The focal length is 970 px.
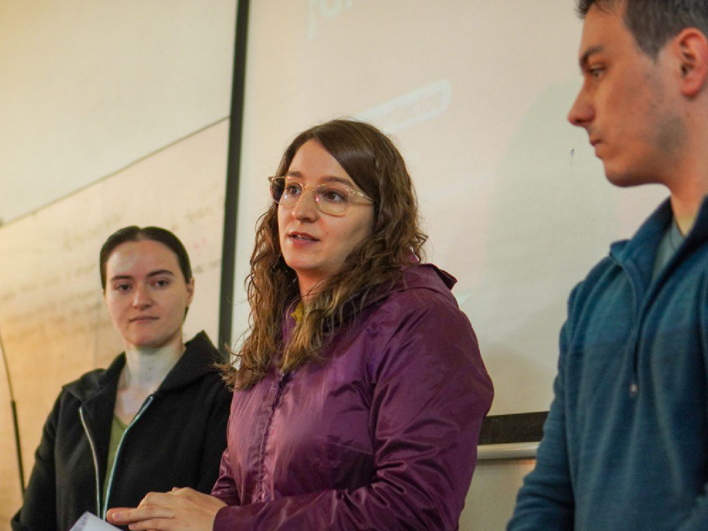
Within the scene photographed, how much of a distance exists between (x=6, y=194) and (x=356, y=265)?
118 inches

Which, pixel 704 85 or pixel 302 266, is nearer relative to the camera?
pixel 704 85

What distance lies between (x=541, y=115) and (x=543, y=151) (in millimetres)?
76

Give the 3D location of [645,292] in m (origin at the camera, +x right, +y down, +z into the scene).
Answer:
(0.32, 0.03, 1.07)

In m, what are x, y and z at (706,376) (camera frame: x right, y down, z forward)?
(0.35, 0.11, 0.97)

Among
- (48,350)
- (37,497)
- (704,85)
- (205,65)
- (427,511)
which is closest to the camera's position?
(704,85)

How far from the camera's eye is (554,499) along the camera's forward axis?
116 cm

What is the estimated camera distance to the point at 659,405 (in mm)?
991

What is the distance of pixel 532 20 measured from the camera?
6.88 ft

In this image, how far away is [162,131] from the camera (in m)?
3.41

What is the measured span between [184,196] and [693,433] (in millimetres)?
2487

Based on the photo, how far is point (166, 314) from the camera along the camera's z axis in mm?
2538

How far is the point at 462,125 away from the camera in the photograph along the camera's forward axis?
2240 mm

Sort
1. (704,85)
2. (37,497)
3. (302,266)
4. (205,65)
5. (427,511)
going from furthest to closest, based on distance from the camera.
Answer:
(205,65) → (37,497) → (302,266) → (427,511) → (704,85)

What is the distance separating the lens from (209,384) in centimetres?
242

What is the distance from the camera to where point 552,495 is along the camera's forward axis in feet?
3.81

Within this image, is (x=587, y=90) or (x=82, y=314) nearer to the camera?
(x=587, y=90)

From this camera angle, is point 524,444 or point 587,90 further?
point 524,444

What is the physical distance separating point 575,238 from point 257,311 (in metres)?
0.65

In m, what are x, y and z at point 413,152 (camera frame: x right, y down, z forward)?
(0.15, -0.28, 2.38)

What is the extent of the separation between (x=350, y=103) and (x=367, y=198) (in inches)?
35.3

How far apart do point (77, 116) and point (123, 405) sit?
1.79m

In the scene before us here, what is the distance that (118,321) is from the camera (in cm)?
256
